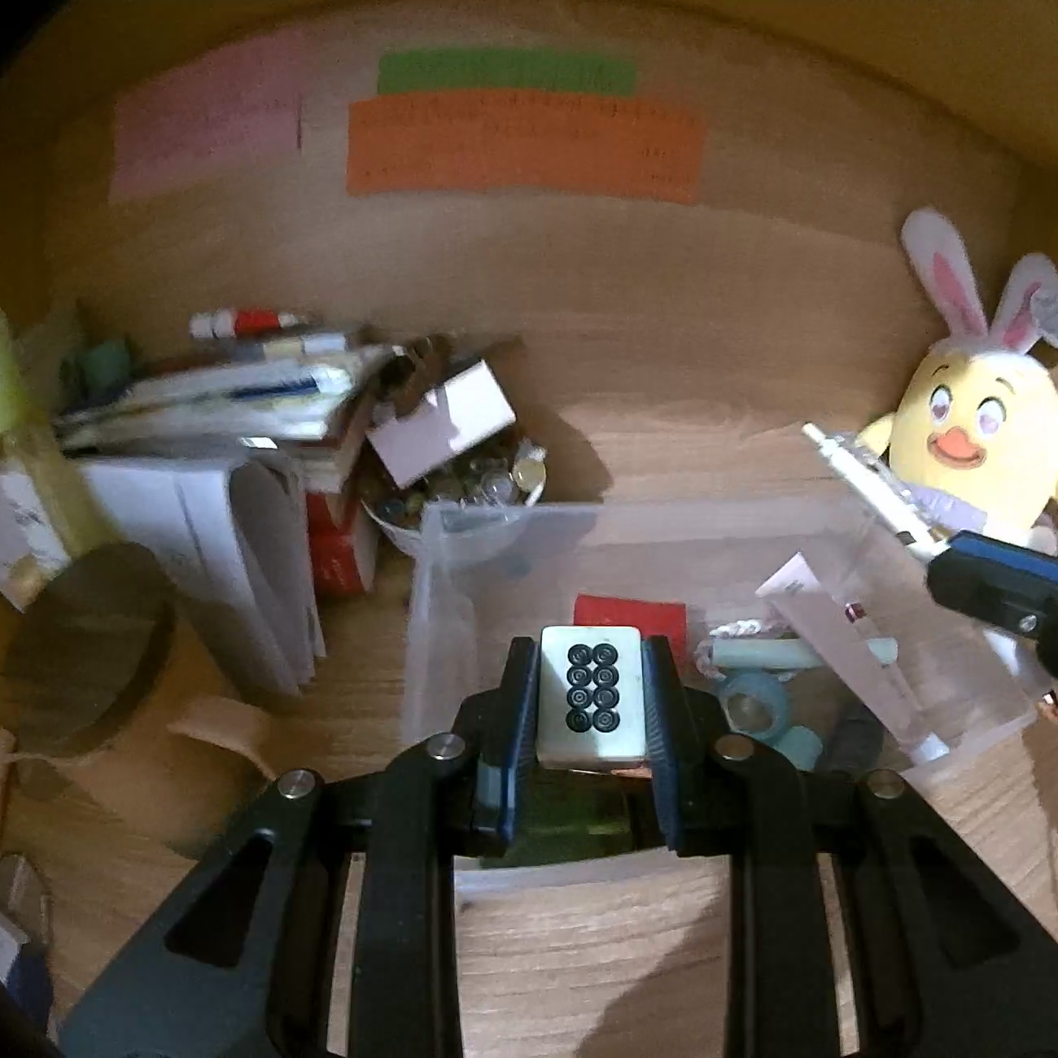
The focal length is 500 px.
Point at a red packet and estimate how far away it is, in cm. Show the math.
Location: (634, 611)
Endpoints: (586, 594), (689, 642)
Size in the image = sqrt((689 - 586)**2 + (642 - 594)**2) = 114 px
True size ~ 5.6 cm
Distance = focal length * true size / size in the image = 500 * 5.6 / 114 = 24.6 cm
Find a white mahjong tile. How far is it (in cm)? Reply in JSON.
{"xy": [591, 692], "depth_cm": 11.1}
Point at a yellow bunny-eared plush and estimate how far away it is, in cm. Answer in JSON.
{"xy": [992, 440], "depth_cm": 25.7}
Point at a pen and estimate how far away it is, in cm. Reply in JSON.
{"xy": [870, 489], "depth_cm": 15.2}
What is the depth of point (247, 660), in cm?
18.5
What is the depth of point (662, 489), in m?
0.385
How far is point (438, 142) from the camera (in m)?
0.207
